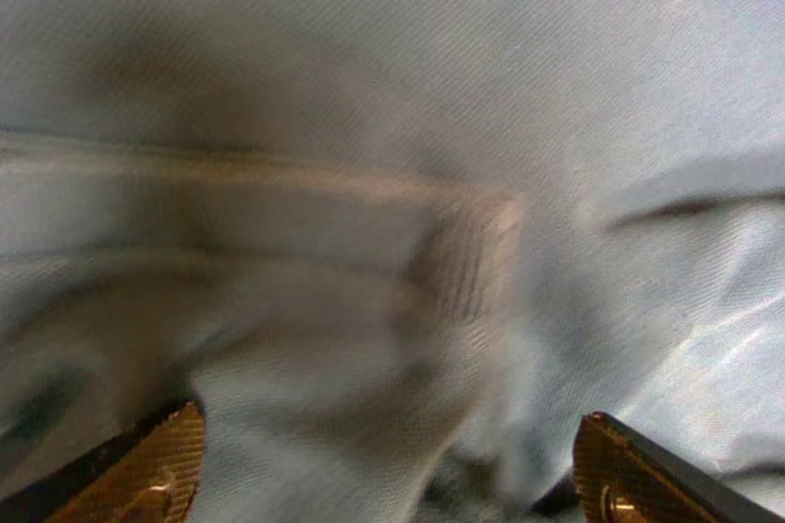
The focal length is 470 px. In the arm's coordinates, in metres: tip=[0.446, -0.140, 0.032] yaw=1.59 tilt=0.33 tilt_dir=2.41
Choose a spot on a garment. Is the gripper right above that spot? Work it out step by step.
Garment: at (647, 116)
Where the gripper would land: (368, 380)
Offset right in the image ≈ 0.080 m
Offset up in the image ≈ 0.066 m
Image right, in the arm's axes = (cos(yaw), sin(yaw)) = (cos(1.59), sin(1.59)) = (-0.019, 1.000)
Image up, in the arm's axes = (-sin(yaw), cos(yaw)) = (-1.000, -0.019)
Move = offset right × image right + offset up × image up = 0.080 × (-0.019, 1.000) + 0.066 × (-1.000, -0.019) = (-0.068, 0.079) m
New position = tip + move = (0.446, -0.140) + (-0.068, 0.079) = (0.378, -0.061) m
Length of the move = √((-0.068)² + 0.079²) = 0.104 m
Lined up (within 0.02 m)? 0.104 ≥ 0.02, so no
